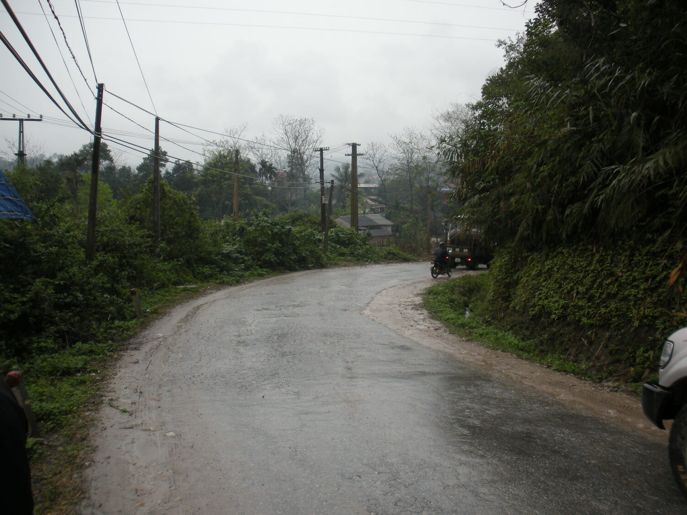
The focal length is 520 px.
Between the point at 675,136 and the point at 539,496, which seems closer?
the point at 539,496

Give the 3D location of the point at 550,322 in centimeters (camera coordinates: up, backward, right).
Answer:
(-113, -891, 356)

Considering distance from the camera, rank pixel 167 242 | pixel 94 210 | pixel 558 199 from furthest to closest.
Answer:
pixel 167 242, pixel 94 210, pixel 558 199

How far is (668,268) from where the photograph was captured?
7.04 metres

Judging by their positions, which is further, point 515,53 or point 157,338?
point 515,53

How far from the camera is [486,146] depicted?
13656 mm

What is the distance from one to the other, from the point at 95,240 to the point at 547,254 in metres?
12.8

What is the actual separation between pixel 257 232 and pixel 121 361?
18.0 meters

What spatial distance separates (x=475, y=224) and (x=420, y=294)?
4.63 metres

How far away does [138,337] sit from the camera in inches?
420

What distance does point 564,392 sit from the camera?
21.6 feet

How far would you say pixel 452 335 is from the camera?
10.5m

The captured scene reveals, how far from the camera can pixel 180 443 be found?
502cm

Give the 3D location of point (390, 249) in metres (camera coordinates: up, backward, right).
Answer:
(0.58, -39.22, 3.55)

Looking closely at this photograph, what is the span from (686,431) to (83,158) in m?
54.5

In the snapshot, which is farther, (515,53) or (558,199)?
(515,53)

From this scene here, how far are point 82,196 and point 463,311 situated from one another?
45.2 m

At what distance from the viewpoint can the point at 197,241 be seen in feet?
73.1

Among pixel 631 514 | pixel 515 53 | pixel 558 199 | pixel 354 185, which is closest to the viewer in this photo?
pixel 631 514

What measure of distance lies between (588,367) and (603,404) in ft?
4.79

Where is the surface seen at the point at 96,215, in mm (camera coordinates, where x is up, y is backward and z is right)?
(1443, -17739, -8455)

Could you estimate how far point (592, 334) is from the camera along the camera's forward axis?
7.84m

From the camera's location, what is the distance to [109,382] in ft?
24.6
